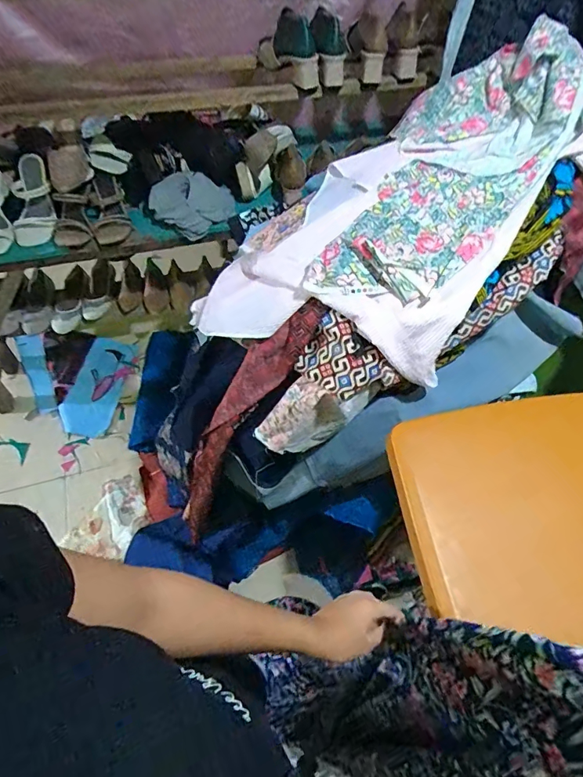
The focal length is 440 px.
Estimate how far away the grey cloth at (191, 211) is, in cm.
112.0
